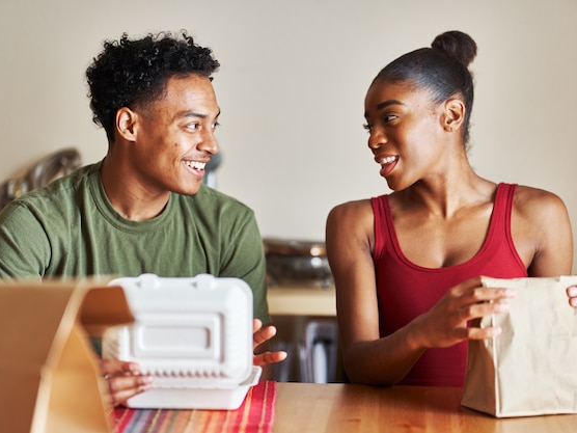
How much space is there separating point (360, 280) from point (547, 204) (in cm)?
39

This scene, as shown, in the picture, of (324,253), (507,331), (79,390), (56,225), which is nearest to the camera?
(79,390)

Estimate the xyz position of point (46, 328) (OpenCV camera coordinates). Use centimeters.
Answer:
(-22, 10, 85)

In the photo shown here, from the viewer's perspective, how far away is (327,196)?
3545mm

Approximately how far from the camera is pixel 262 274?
199 cm

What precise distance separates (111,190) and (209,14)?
182 centimetres

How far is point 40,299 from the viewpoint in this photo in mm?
870

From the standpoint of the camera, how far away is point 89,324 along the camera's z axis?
40.1 inches

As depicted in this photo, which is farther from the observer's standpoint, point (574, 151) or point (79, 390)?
point (574, 151)

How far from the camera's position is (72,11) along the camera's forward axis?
3653 millimetres

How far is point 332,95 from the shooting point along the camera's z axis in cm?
354

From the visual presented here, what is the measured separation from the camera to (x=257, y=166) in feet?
11.7

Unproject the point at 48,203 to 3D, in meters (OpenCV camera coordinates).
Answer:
(-0.49, -0.03, 1.87)

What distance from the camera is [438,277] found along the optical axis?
1.75 m

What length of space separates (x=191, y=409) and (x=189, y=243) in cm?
65

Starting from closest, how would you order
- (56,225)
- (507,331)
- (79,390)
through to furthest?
(79,390), (507,331), (56,225)

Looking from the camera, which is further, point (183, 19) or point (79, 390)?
point (183, 19)

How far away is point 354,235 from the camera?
1.83 meters

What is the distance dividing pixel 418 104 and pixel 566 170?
1.79 meters

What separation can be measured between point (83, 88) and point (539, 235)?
2.36 metres

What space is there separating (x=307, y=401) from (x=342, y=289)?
17.3 inches

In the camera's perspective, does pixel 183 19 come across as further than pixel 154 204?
Yes

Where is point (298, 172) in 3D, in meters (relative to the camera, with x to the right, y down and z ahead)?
(0.04, -0.17, 3.56)
